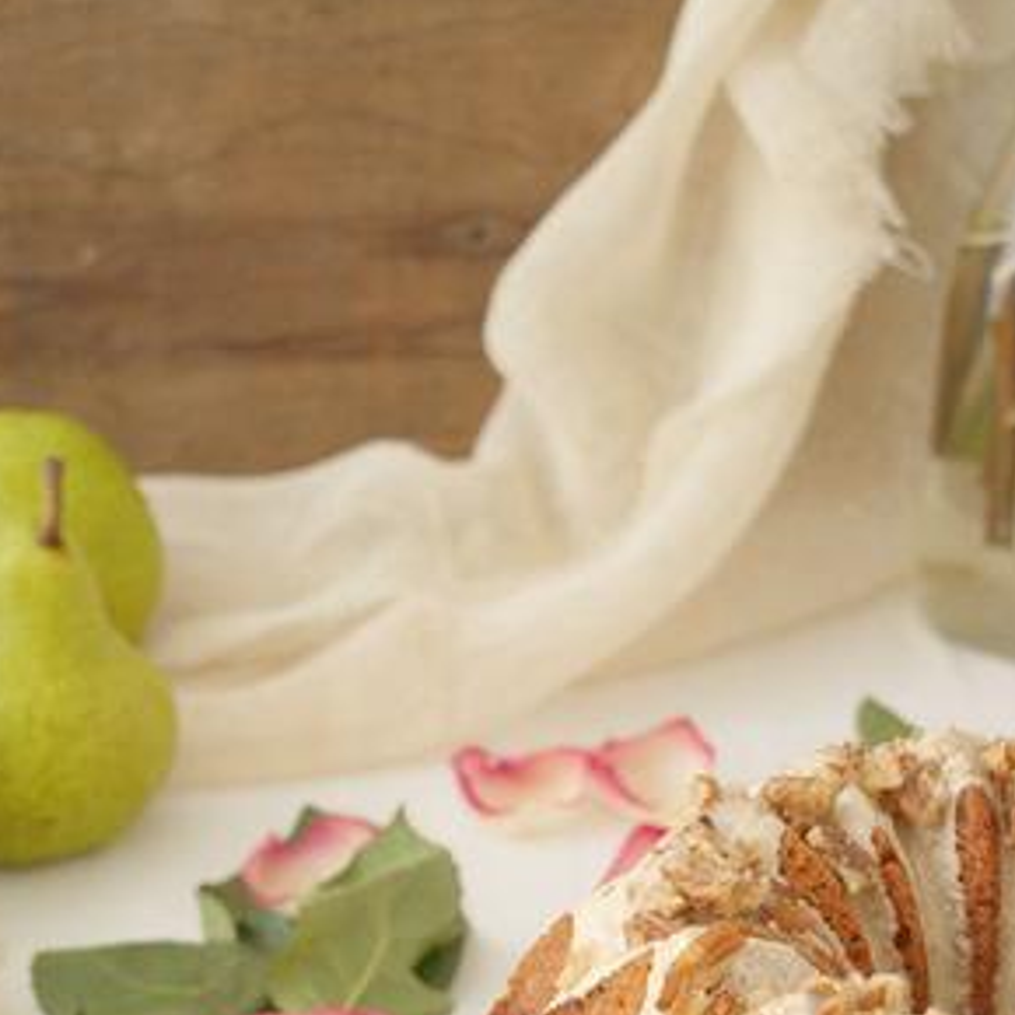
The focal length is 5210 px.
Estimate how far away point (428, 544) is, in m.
1.300
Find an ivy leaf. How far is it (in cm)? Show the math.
Location: (376, 932)
Opposite edges: (299, 1009), (449, 855)
Apparent span = sqrt((449 - 299)^2 + (1009 - 855)^2) = 215 px
Real span: about 4.6 cm
Depth = focal length * real span / apparent span = 5210 * 4.6 / 215 = 111.5 cm
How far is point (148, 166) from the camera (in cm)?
132.2
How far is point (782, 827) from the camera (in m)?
0.932
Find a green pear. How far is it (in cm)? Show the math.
Location: (29, 701)
Opposite edges: (47, 463), (47, 859)
Apparent span = 859 - 463 = 396 px
Real span: about 8.8 cm
Depth = focal length * real span / apparent span = 5210 * 8.8 / 396 = 115.8 cm
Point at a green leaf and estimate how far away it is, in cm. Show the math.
Location: (148, 988)
Opposite edges: (36, 992), (264, 985)
Apparent span = sqrt((264 - 36)^2 + (992 - 985)^2) = 228 px
Real span: about 4.8 cm
Depth = focal length * real span / apparent span = 5210 * 4.8 / 228 = 109.7 cm
